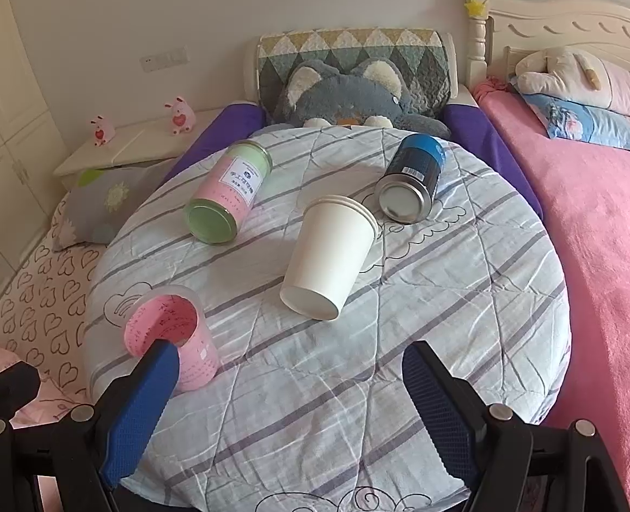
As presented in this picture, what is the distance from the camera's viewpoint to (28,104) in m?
1.25

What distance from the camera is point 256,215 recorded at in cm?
40.3

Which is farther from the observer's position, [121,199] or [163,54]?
[163,54]

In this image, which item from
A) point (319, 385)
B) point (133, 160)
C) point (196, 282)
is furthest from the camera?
point (133, 160)

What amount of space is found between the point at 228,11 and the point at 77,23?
0.86m

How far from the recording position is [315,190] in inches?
16.84

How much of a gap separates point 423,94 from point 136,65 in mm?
1280

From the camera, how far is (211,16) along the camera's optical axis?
3.504 ft

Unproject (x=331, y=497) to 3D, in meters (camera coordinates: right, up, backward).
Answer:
(0.015, -0.164, -0.186)

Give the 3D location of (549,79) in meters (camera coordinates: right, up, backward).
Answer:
(0.790, 0.576, -0.796)

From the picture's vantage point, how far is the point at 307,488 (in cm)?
19.0

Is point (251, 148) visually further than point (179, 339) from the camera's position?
Yes

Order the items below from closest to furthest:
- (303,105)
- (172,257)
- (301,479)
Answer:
(301,479), (172,257), (303,105)

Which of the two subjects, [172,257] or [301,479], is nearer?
[301,479]

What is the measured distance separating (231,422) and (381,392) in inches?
4.56

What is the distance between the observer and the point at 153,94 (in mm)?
1349

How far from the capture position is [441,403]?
8.3cm

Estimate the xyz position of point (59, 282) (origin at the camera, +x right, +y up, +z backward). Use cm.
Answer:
(-94.0, -9.8, -98.0)

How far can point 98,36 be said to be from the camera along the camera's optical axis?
112.0 centimetres

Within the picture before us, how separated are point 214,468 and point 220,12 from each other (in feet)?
4.76

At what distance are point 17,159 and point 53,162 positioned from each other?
0.28 meters

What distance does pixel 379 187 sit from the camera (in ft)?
1.15

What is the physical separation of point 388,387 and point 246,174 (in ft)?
0.90
